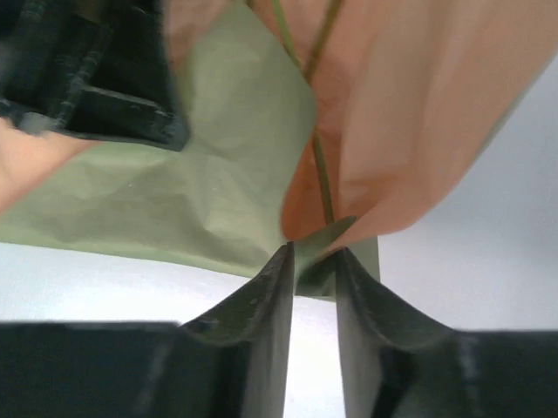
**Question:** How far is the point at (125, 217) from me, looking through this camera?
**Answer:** 9.2 inches.

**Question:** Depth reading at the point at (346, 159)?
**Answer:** 8.9 inches.

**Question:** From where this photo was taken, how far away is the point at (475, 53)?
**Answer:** 8.6 inches.

